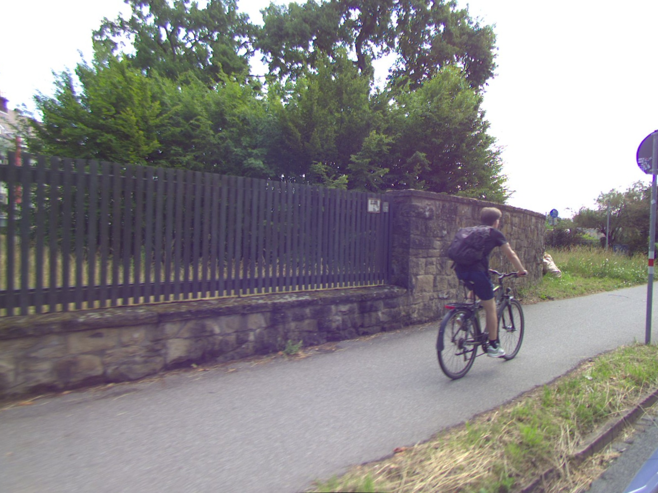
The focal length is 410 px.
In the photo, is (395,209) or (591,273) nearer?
(395,209)

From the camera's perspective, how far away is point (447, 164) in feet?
64.7

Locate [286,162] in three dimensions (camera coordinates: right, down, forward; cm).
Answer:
(-165, -318, 1601)

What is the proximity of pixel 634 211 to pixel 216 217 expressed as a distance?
26451mm

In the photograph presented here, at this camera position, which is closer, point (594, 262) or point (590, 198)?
point (594, 262)

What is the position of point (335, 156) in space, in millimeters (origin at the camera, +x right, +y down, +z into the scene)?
(262, -3358, 15806)

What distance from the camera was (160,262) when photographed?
419cm

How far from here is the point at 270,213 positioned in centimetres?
487

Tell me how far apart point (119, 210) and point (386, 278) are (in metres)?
3.69

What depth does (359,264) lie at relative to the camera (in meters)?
5.79

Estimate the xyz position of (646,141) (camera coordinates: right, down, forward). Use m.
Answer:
(4.48, -1.43, 5.54)

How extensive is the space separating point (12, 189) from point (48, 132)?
1849 cm

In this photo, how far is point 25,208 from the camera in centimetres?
345

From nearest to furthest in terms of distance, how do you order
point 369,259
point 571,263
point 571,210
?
1. point 369,259
2. point 571,263
3. point 571,210

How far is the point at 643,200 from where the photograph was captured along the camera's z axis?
76.2 ft

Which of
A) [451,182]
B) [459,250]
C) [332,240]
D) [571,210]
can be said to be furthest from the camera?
[571,210]

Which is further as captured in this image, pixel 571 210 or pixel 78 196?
pixel 571 210

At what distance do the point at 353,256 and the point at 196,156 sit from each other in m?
13.8

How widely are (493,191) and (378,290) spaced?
13472mm

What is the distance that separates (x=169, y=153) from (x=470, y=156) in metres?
12.2

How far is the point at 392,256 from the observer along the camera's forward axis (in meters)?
6.19

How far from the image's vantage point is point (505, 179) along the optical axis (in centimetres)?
1869

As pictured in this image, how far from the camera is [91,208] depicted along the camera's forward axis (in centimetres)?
371
